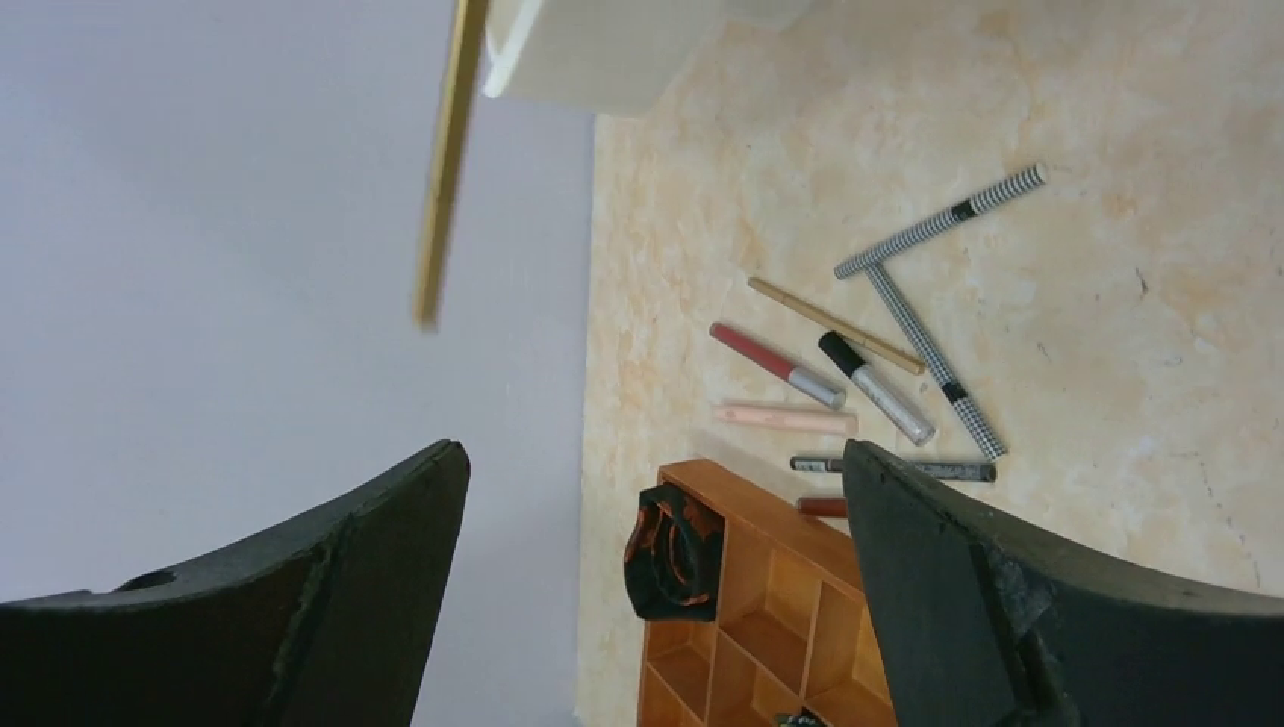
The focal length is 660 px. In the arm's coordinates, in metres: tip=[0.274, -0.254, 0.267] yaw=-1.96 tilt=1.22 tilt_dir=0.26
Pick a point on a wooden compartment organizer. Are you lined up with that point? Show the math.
Wooden compartment organizer: pixel (786, 658)
Going straight down, the gripper lands at: (1147, 402)
Offset right in the picture ~ -0.192 m
Offset up in the picture ~ -0.183 m
Picture right, in the arm's axes = (cos(yaw), sin(yaw)) = (cos(-1.96), sin(-1.96)) = (-0.379, -0.925)
Picture up, in the arm's axes = (-sin(yaw), cos(yaw)) = (0.925, -0.379)
Move = offset right * picture right + offset up * picture up = -0.192 * (-0.379, -0.925) + (-0.183) * (0.925, -0.379) = (-0.097, 0.247) m
Target = tip + move = (0.274, -0.254) + (-0.097, 0.247) = (0.177, -0.007) m
Distance to move = sqrt((-0.097)**2 + 0.247**2) = 0.265 m
Lined up (within 0.02 m)? 0.265 >= 0.02, so no
